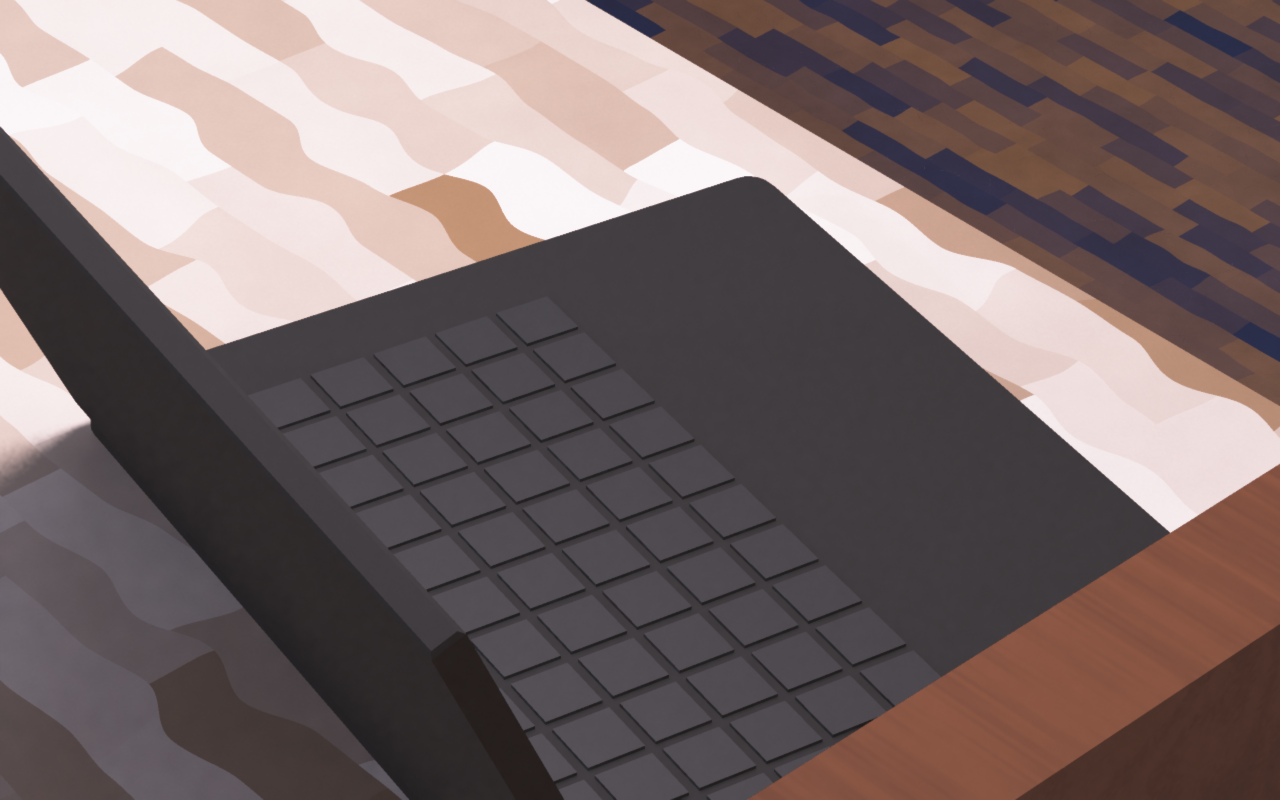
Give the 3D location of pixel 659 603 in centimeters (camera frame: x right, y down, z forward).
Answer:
(0.5, 5.0, 106.9)

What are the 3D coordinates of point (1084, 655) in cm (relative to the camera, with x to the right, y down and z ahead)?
(5.2, 3.0, 50.8)

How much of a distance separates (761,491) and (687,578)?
4.2 centimetres

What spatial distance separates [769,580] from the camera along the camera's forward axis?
1080mm

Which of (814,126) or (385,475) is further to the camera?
(814,126)

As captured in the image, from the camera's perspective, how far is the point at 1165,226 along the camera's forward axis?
2924 millimetres

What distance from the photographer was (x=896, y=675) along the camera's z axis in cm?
105.1

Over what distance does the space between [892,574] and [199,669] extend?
0.571ft

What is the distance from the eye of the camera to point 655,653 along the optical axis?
1.055 m

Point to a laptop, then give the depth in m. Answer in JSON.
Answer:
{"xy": [588, 491], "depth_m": 1.106}

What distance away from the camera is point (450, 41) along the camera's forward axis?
1.298 meters

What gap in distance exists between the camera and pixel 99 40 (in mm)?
1290

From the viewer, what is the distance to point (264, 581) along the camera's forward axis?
0.989 metres

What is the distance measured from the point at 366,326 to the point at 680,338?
8.4 cm

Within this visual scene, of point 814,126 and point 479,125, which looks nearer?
point 479,125

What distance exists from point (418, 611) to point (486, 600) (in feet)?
0.907

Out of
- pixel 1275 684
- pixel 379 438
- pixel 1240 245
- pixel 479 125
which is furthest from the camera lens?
pixel 1240 245

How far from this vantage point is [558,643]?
1057 millimetres
